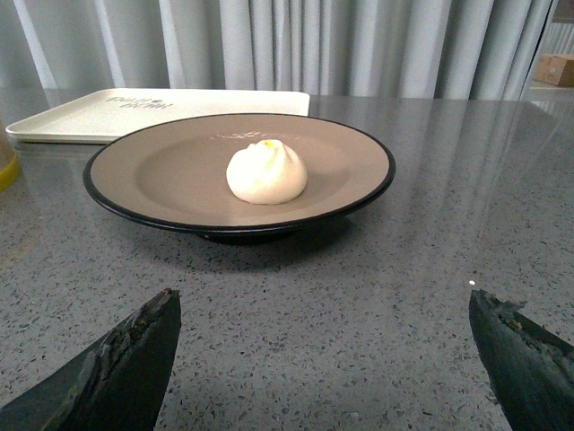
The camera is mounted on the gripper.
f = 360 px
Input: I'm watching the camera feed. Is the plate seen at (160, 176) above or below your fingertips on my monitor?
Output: above
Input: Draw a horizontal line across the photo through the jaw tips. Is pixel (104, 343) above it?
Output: no
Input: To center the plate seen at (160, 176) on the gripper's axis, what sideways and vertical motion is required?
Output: left 10.8 centimetres, then down 4.1 centimetres
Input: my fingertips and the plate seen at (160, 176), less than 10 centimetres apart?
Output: no
